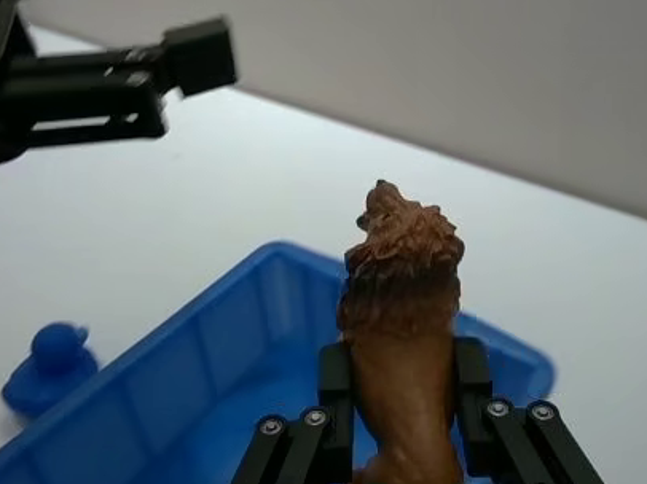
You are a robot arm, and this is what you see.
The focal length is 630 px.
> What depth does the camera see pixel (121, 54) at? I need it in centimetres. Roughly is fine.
Seen from the camera, pixel (121, 54) lies at a depth of 17 cm.
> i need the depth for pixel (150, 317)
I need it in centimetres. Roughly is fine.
Along the camera's viewing axis, pixel (150, 317) is 45 cm out.
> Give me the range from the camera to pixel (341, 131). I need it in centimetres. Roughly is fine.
Seen from the camera, pixel (341, 131) lies at a depth of 62 cm.
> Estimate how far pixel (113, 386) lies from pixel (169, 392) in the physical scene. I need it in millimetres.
Pixel (169, 392) and pixel (113, 386) are 38 mm apart.
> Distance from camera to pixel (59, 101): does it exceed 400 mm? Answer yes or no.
no
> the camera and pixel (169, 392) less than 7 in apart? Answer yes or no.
no
